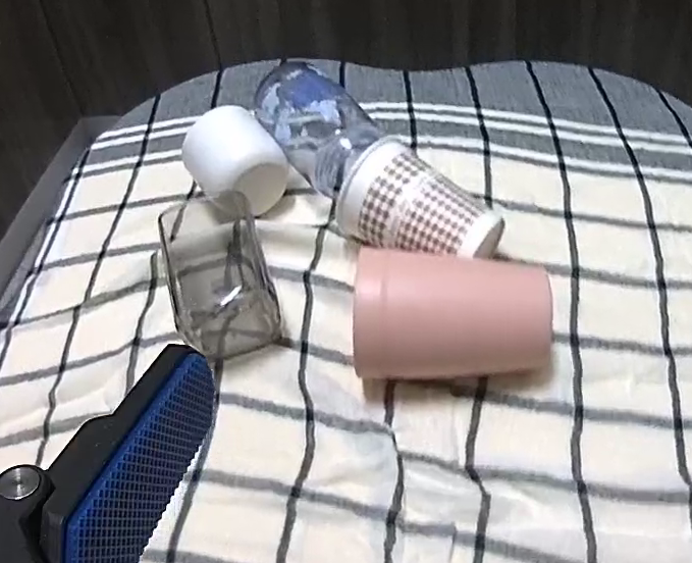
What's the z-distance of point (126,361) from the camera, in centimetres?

40.0 cm

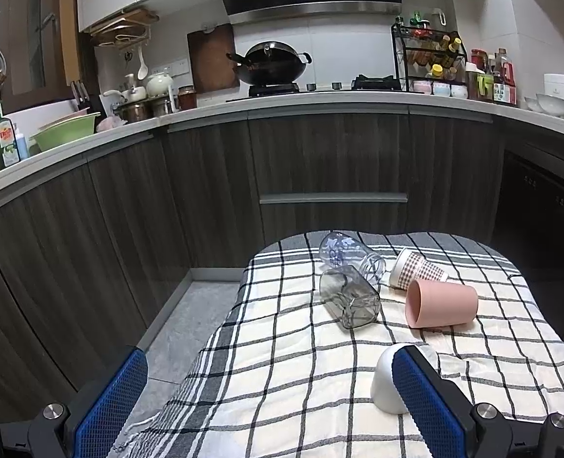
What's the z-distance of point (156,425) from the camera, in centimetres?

27.3 cm

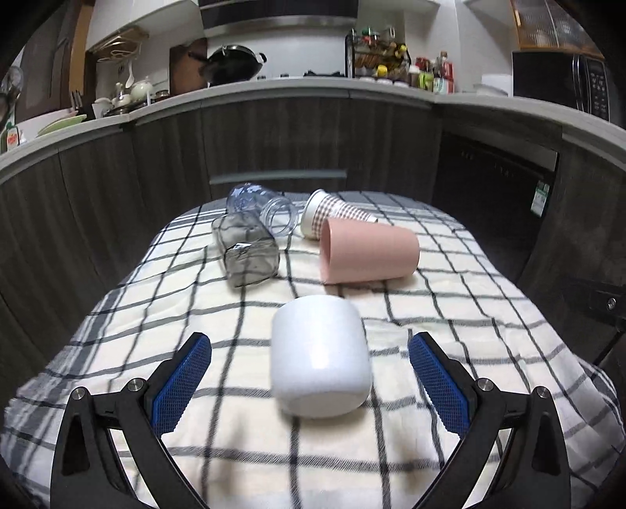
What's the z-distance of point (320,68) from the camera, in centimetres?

107.2 cm

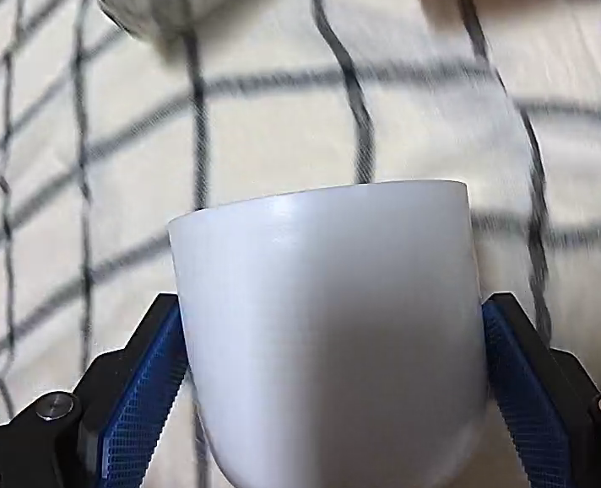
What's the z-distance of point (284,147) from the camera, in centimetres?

17.8 cm

